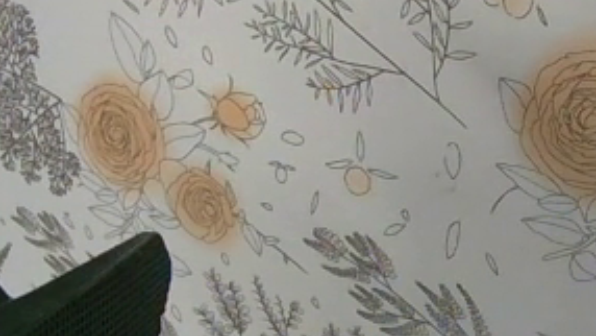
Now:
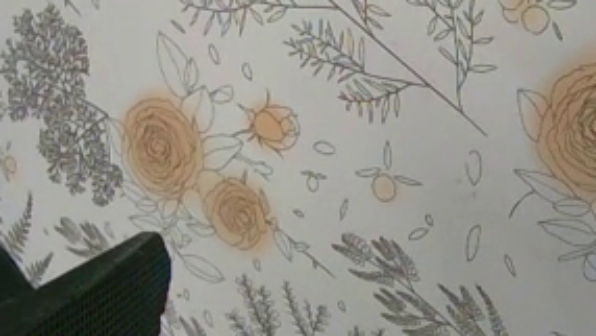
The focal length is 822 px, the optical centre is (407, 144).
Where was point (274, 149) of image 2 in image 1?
[239, 138]
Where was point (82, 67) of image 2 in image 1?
[31, 49]
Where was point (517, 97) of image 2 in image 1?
[499, 86]
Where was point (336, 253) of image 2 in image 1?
[308, 248]
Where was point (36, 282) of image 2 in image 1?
out of view
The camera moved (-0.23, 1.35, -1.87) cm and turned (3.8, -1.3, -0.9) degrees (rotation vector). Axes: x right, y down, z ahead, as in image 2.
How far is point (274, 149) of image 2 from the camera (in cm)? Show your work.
In image 1: (239, 138)
Lens distortion: small
Corrected for the turn = (239, 138) rotated by (-3.8, 1.3, 0.9) degrees = (258, 190)
Parallax in y = 190 - 149 = 41 px
Pixels from centre = 190 - 144 = 46 px
Depth = (focal length * move down - pixels from centre * move ahead) / parallax = (822 * 1.35 - 46 * (-1.87)) / 41 = (1109.7 - (-86.02)) / 41 = 1195.72 / 41 = 29.2 cm
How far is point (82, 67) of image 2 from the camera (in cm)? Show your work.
In image 1: (31, 49)
Lens distortion: small
Corrected for the turn = (31, 49) rotated by (-3.8, 1.3, 0.9) degrees = (56, 99)
Parallax in y = 99 - 67 = 32 px
Pixels from centre = 99 - 144 = -45 px
Depth = (focal length * move down - pixels from centre * move ahead) / parallax = (822 * 1.35 - (-45) * (-1.87)) / 32 = (1109.7 - 84.15) / 32 = 1025.55 / 32 = 32.0 cm
